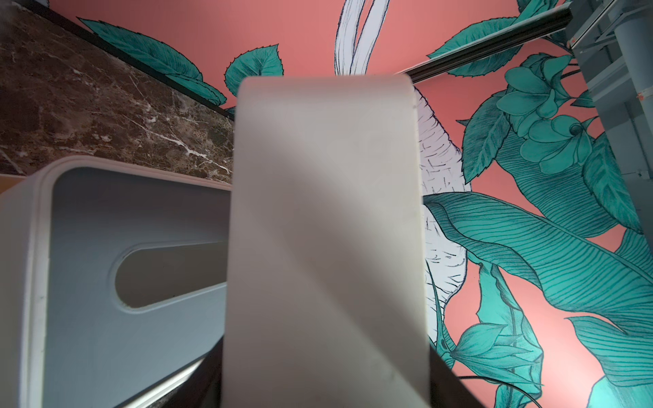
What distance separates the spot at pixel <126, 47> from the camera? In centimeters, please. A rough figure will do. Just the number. 49
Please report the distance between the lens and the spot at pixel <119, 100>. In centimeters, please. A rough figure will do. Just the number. 45
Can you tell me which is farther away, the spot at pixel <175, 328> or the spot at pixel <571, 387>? spot at pixel <571, 387>
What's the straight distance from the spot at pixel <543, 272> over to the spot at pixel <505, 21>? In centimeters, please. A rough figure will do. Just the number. 60
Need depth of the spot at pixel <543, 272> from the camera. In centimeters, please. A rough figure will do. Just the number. 55
